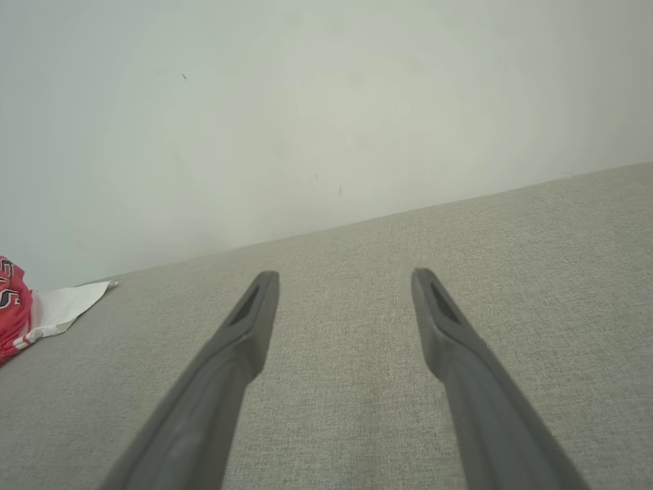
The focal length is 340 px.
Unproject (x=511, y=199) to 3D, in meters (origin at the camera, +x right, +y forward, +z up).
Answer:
(0.222, 0.383, 0.056)

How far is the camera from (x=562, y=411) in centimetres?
15.6

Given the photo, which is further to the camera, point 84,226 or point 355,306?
point 84,226

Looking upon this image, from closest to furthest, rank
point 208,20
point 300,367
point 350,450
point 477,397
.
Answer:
1. point 477,397
2. point 350,450
3. point 300,367
4. point 208,20

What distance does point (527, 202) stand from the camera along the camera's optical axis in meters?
0.363

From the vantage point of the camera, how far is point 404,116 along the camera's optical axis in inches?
21.36

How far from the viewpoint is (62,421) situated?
0.276 m

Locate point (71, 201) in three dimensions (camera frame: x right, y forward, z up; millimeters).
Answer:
(-526, 726, 89)

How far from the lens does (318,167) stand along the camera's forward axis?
604mm

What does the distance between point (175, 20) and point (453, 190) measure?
1.698ft

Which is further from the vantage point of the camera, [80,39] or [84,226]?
[84,226]

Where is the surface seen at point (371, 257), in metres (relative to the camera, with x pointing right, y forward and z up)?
(0.048, 0.348, -0.013)

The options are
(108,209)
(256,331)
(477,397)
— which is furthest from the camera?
(108,209)

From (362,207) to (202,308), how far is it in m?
0.356

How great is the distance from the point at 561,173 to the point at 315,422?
570 mm

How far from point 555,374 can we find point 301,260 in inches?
10.91

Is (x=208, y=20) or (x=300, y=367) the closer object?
(x=300, y=367)

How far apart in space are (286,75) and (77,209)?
530mm

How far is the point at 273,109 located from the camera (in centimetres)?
57.6

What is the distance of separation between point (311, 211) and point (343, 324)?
400 millimetres

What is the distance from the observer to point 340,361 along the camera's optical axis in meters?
0.233

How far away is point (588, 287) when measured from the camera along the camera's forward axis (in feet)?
0.716

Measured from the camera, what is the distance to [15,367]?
1.268 feet
